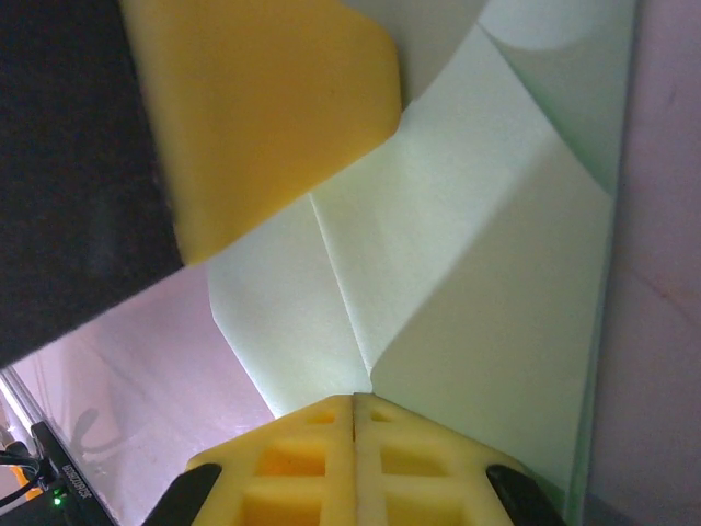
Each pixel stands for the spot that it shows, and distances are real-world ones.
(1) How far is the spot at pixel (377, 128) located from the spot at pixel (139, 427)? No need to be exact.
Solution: About 201 mm.
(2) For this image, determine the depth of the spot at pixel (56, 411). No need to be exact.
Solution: About 340 mm.
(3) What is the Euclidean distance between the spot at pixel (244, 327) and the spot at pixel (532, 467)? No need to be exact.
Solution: About 77 mm.
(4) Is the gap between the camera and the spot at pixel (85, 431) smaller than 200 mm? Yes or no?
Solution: No.
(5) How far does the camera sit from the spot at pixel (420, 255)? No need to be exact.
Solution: About 74 mm.
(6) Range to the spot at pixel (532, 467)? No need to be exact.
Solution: About 69 mm.
